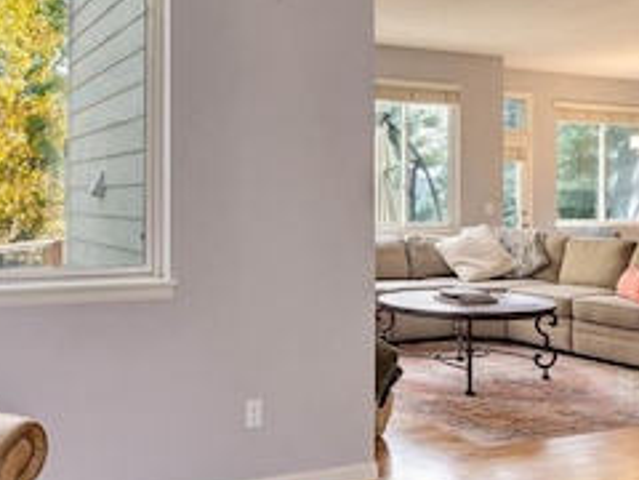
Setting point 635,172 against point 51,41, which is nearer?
point 51,41

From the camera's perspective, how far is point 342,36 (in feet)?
12.5

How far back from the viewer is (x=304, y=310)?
3773 mm

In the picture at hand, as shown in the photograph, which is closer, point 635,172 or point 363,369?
point 363,369

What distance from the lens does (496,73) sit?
9.18m

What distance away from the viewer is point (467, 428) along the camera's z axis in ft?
15.9

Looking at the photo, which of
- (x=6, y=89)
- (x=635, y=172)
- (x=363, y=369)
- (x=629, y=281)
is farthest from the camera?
(x=635, y=172)

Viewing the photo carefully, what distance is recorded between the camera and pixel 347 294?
3.87 metres

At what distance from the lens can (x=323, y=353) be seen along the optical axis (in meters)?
3.82

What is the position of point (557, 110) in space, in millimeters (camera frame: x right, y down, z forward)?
(2621, -1438, 10156)

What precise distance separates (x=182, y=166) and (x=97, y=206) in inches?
14.2

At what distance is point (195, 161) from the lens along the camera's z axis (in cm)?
349

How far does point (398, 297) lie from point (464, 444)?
190 cm

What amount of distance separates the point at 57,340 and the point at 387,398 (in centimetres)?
177

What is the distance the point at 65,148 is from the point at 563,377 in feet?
13.3

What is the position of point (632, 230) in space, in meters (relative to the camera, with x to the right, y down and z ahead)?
(3.60, -0.12, 10.69)

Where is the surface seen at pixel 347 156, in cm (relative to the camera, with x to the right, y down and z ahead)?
(11, -36, 385)

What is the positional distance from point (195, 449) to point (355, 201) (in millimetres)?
1213

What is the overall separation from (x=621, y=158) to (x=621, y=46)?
2.56 meters

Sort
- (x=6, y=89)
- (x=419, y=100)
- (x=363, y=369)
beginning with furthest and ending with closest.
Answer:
1. (x=419, y=100)
2. (x=363, y=369)
3. (x=6, y=89)

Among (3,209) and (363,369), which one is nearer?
(3,209)

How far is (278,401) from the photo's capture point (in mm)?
3715

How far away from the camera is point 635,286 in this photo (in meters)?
6.70
